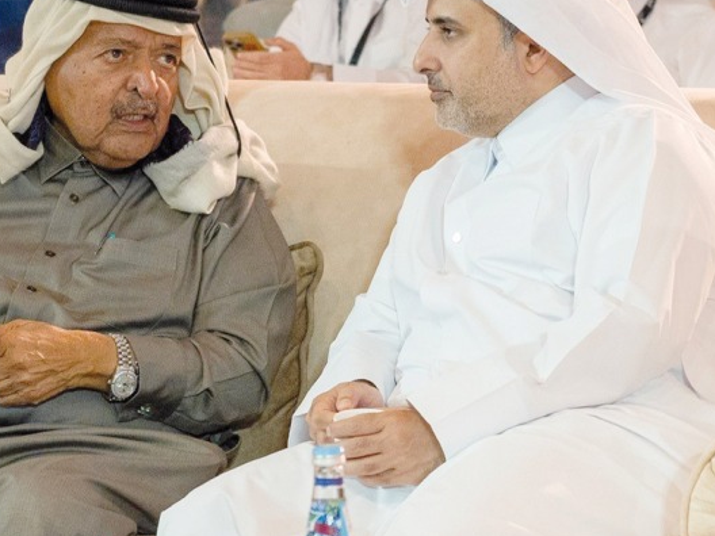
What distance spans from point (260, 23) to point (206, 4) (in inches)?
6.4

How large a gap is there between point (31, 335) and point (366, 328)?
0.50 metres

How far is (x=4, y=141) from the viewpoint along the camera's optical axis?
3.49 meters

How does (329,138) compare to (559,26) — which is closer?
(559,26)

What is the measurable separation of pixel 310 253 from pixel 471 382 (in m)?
0.74

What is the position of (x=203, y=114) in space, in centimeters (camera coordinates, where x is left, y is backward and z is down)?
(25, -357, -25)

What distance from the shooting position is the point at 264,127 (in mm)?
3862

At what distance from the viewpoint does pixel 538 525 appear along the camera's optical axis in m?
2.87

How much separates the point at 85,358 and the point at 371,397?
44 cm

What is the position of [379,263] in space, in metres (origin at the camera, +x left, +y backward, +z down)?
(-0.04, -3.54, -0.01)

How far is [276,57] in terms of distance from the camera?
18.8 ft

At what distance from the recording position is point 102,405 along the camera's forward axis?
3372 mm

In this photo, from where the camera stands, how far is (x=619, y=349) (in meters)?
2.98

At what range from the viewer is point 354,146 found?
3773 mm

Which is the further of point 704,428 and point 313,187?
point 313,187

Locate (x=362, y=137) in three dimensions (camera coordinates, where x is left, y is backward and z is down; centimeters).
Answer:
(-1, -377, -22)

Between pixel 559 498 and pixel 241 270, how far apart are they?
0.77 m

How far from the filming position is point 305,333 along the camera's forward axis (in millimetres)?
3702

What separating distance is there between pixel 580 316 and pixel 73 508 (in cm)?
77

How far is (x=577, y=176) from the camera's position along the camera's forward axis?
3.10 meters

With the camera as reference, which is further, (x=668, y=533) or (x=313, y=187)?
(x=313, y=187)
